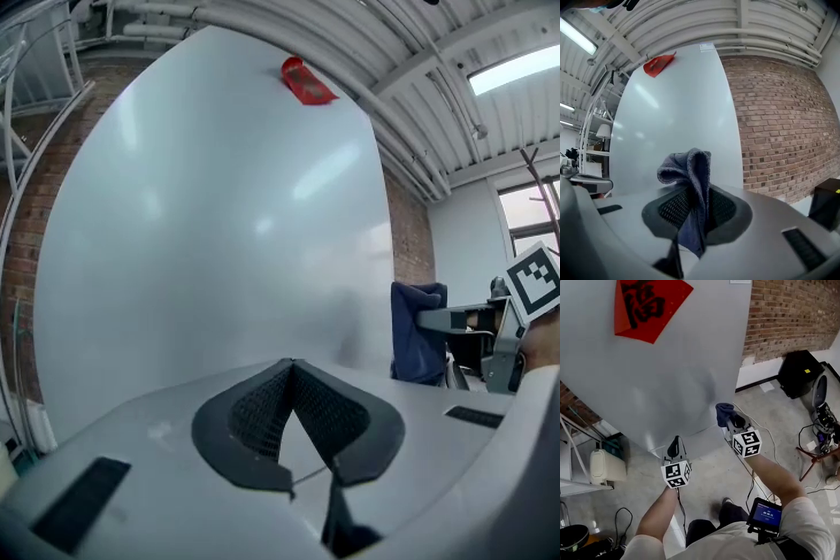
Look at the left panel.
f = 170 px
The image puts pixel (212, 167) at a depth of 157 mm.
The image puts the fridge at (217, 235) at a depth of 158 mm.
The image puts the cloth at (419, 333) at a depth of 194 mm.
The image puts pixel (312, 206) at a depth of 217 mm.
The image puts pixel (154, 161) at a depth of 129 mm.
The image puts pixel (237, 333) at a depth of 161 mm.
From the camera's viewpoint, the farther of pixel (147, 187) and pixel (374, 205) is pixel (374, 205).
